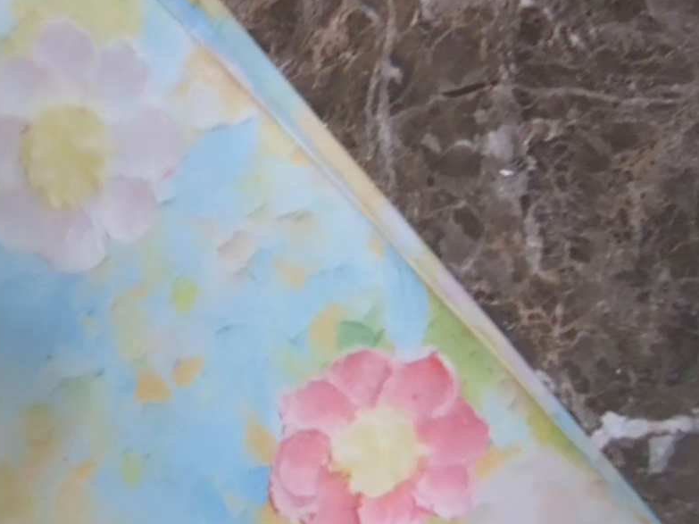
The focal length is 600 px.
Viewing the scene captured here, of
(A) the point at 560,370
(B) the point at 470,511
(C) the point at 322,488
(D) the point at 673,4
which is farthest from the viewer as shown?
(D) the point at 673,4

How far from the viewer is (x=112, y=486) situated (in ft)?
0.436

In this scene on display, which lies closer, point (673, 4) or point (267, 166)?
point (267, 166)

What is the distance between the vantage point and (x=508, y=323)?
201 millimetres

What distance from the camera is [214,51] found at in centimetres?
16.4

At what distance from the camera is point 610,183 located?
0.758ft

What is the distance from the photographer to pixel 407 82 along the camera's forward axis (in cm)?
19.8

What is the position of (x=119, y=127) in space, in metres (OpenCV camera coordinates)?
(-0.058, -0.033, 0.146)

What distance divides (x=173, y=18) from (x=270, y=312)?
0.080 m

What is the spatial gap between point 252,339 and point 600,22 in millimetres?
167

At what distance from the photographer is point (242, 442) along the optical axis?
0.151 meters

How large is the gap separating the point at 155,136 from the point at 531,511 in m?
0.138

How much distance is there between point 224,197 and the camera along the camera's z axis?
15.7 centimetres

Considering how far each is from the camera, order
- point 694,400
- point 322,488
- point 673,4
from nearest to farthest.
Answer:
point 322,488 → point 694,400 → point 673,4

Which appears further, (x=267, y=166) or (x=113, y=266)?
(x=267, y=166)

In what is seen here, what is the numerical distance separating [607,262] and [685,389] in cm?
4.2

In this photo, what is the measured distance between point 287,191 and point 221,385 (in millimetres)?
52

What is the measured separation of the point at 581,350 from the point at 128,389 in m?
0.137

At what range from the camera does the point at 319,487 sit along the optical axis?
160mm

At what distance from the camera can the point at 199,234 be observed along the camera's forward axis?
0.152 metres

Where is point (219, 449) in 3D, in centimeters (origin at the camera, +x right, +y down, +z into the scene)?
(-3.2, 4.3, 14.8)

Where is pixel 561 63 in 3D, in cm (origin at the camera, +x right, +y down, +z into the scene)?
(6.4, -6.2, 23.1)
